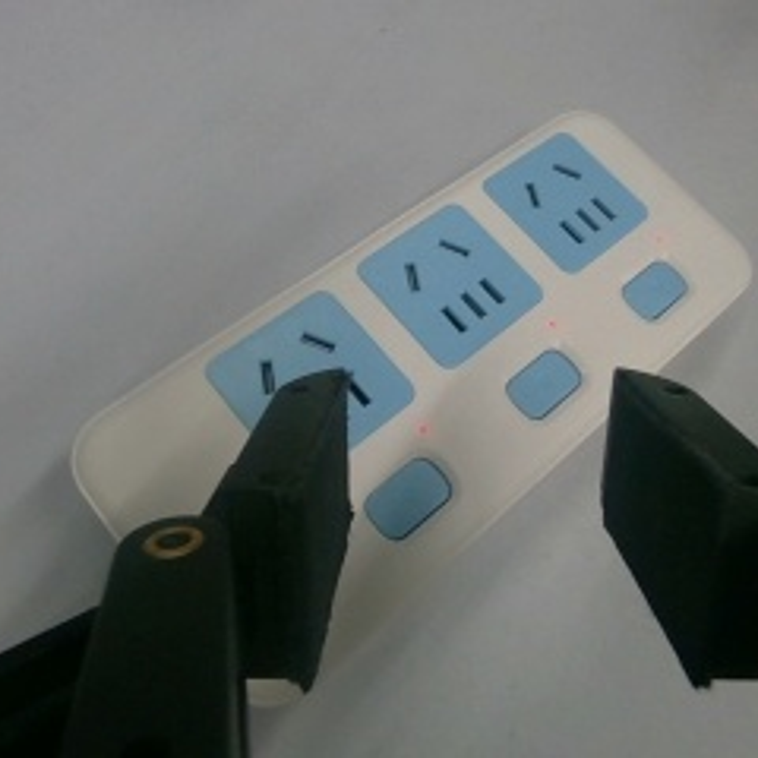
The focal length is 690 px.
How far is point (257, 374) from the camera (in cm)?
15.1
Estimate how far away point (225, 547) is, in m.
0.070
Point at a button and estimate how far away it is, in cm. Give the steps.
Pixel: (405, 500)
Opposite edges: (378, 525), (439, 470)
Size in the image = √((439 − 378)² + (525 − 470)²) = 82 px
Real size ≈ 1.8 cm
Distance from the camera = focal length × real size ÷ size in the image = 690 × 1.8 ÷ 82 = 15.1 cm
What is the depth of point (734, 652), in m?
0.076
